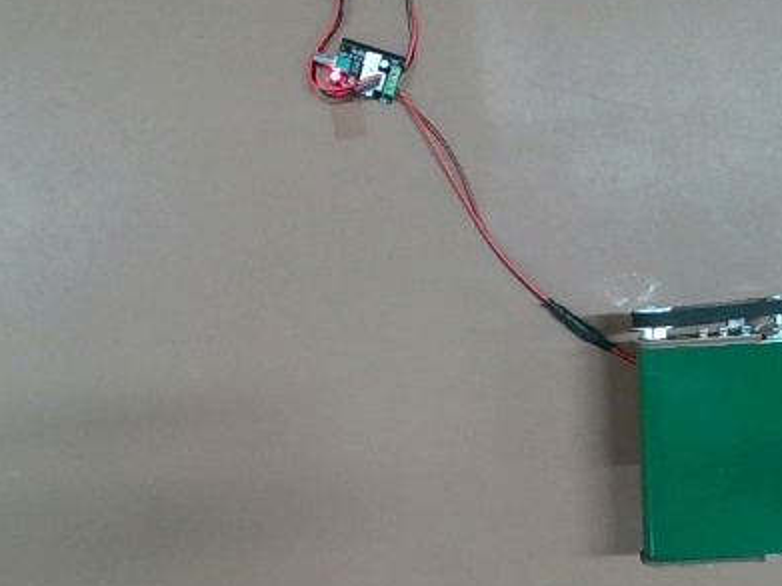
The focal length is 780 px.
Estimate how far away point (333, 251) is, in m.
0.59
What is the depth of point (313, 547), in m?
0.61
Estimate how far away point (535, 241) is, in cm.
58.1
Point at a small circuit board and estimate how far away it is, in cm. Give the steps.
Pixel: (361, 63)
Edges: (334, 60), (399, 81)
Apparent span = √((399 - 334)² + (81 - 60)²) = 68 px
Physical span ≈ 4.9 cm
Depth = focal length × physical span / apparent span = 780 × 4.9 / 68 = 56.2 cm
